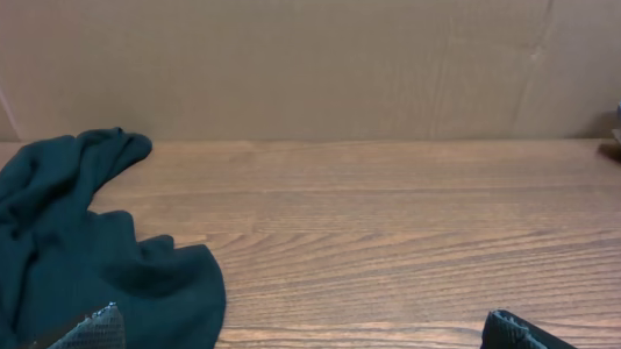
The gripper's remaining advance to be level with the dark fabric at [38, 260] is 0.191 metres.
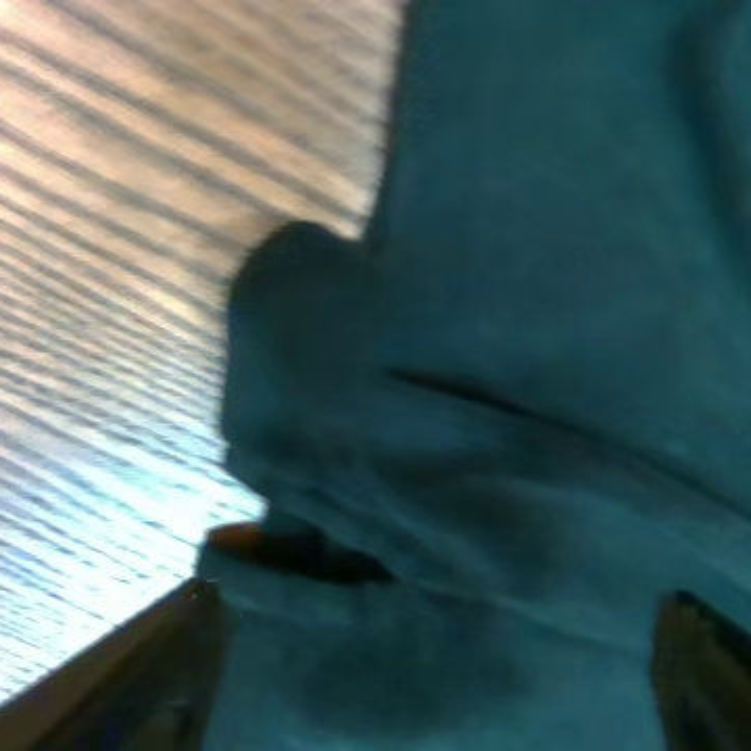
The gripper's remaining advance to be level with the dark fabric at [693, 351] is 0.055 metres.
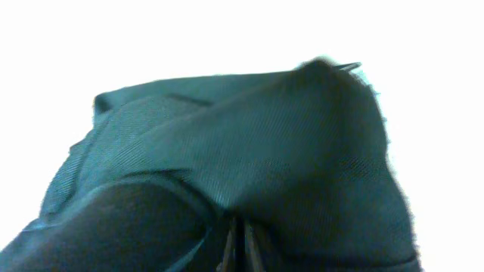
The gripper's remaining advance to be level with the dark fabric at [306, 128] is 0.018 metres.
